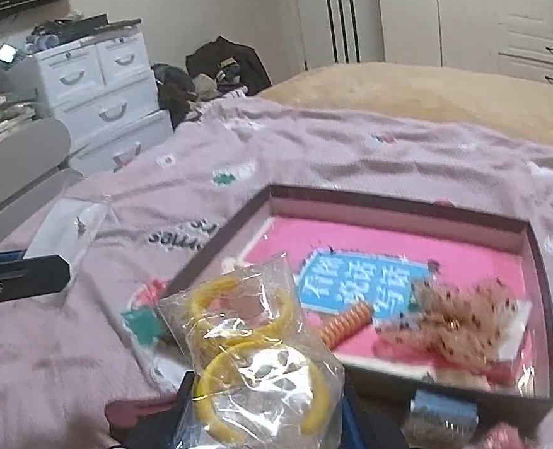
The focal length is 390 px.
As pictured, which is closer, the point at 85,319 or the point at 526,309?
the point at 526,309

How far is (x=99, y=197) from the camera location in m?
0.566

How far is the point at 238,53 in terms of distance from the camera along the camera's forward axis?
2.294m

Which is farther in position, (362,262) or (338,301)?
(362,262)

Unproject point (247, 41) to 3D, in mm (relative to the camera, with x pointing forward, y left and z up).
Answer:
(2769, 212, 1436)

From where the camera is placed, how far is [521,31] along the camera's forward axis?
192.9cm

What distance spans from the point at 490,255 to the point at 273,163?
32.1 centimetres

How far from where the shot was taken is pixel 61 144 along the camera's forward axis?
3.863ft

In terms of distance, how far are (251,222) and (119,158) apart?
124.9 centimetres

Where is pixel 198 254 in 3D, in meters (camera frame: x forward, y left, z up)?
(0.349, 0.071, -0.027)

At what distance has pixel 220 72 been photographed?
7.128ft

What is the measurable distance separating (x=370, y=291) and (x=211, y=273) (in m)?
0.148

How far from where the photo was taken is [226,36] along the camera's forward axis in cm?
254.7

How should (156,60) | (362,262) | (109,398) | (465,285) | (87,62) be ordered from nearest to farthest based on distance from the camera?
(109,398), (465,285), (362,262), (87,62), (156,60)

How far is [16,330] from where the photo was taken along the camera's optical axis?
328 mm

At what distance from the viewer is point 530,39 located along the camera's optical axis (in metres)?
1.920

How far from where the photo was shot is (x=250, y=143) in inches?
26.63

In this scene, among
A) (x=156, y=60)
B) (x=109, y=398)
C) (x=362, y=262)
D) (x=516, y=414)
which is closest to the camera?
(x=516, y=414)

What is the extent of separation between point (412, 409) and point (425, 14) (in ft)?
8.870

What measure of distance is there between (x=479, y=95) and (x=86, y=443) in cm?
124.3

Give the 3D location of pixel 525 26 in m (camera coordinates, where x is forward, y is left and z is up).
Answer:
(1.894, -1.594, 1.368)

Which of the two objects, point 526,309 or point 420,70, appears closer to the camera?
point 526,309

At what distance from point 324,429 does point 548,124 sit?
3.378 feet
